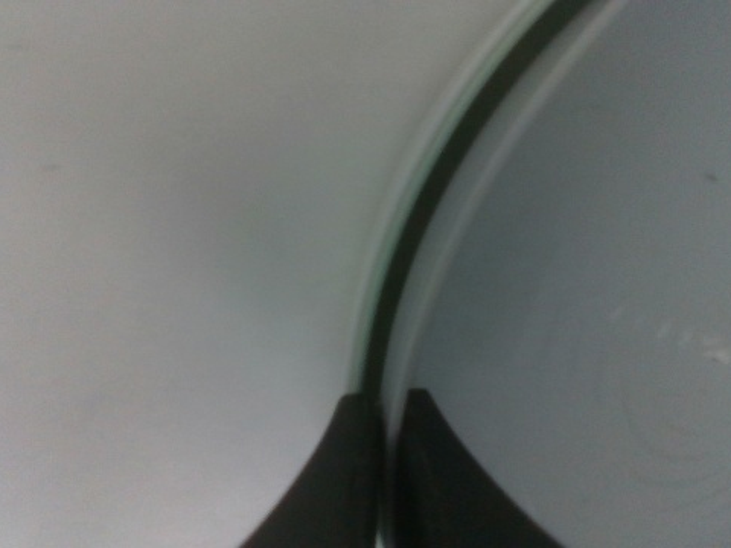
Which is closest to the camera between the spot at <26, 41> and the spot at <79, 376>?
The spot at <26, 41> sits closer.
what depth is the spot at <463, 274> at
Approximately 12.7 centimeters.
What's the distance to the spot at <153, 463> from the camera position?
Estimated at 14.1 centimeters.
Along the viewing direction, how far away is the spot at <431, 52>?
Estimated at 13.0 centimeters.
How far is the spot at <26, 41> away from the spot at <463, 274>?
The distance is about 8.2 centimeters.
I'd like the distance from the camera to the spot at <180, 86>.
It's 11.7 centimeters away.
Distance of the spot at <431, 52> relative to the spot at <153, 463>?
Close to 9.9 centimeters.
